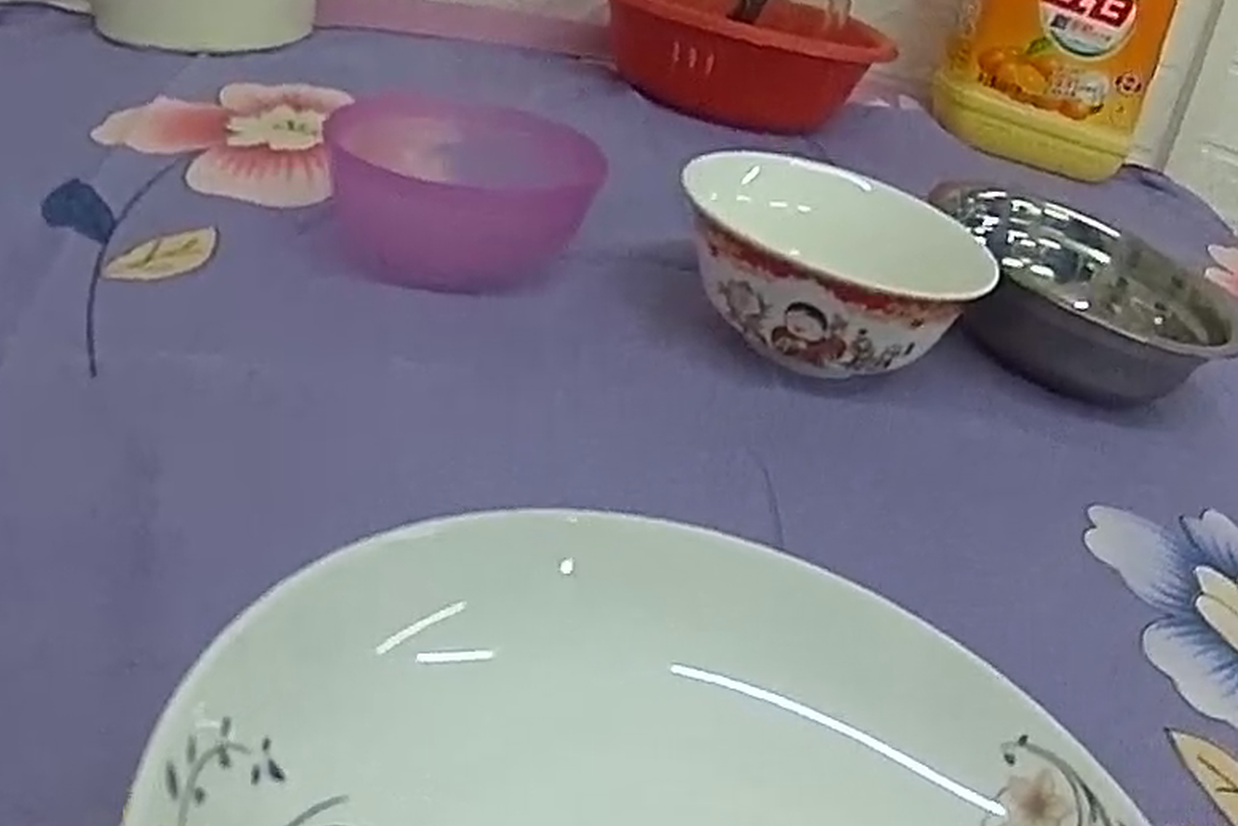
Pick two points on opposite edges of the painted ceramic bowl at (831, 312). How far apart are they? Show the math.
True size ≈ 8.8 cm
Opposite edges: (695, 227), (956, 318)
Apparent size = sqrt((956 - 695)^2 + (318 - 227)^2) = 276 px
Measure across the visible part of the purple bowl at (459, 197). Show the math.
True size ≈ 8.5 cm
Opposite edges: (333, 178), (586, 215)
Apparent size = sqrt((586 - 333)^2 + (215 - 178)^2) = 256 px
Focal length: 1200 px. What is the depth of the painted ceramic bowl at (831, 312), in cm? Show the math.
Distance = focal length * true size / apparent size = 1200 * 8.8 / 276 = 38.3 cm
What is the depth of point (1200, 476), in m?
0.401
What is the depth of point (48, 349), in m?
0.328
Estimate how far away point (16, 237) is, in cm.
38.0
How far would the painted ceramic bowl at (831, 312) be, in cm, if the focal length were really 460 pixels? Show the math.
Distance = focal length * true size / apparent size = 460 * 8.8 / 276 = 14.7 cm
